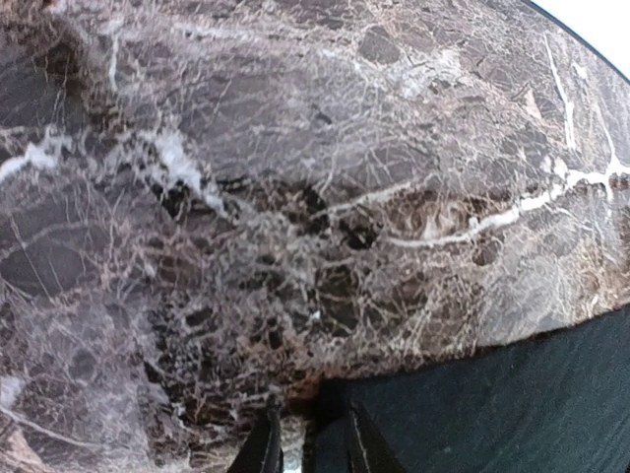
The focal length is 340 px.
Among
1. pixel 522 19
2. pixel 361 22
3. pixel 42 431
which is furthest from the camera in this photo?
pixel 522 19

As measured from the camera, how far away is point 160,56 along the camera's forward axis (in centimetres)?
8.6

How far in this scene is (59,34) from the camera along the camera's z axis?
75mm

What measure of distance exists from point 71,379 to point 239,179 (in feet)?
0.262

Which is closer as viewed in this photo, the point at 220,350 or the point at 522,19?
the point at 220,350

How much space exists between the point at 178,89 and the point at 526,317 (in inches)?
6.35

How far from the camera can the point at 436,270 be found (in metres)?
0.111

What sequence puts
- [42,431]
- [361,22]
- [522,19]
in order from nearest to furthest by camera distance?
[42,431]
[361,22]
[522,19]

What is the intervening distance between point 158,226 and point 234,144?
0.031 meters

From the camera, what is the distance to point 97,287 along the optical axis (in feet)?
0.268

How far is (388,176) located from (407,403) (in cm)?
8.0

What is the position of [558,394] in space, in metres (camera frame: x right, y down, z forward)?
(0.141, 0.087, 0.138)

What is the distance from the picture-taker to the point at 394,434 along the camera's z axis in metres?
0.107

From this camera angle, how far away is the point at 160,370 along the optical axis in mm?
86

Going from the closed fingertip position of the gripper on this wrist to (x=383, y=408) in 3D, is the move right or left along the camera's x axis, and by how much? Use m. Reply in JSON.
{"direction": "right", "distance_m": 0.024}

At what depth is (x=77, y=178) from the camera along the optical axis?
8.0 cm

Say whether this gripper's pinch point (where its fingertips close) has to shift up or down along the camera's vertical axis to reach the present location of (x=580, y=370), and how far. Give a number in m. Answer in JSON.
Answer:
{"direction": "down", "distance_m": 0.025}

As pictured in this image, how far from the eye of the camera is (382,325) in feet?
0.345

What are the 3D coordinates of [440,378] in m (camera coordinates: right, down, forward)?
(0.050, 0.053, 0.112)

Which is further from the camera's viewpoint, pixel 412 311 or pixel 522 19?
pixel 522 19

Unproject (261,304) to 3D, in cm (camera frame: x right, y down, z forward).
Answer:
(-1.3, 1.9, 9.5)

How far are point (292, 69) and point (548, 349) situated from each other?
169mm

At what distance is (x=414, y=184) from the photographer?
10.8 cm

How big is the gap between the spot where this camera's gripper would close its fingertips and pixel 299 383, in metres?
0.011

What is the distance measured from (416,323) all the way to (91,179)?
4.41 inches

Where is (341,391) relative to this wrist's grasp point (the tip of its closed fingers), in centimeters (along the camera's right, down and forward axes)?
(0.9, -0.4, 0.9)

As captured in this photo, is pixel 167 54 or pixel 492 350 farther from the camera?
pixel 492 350
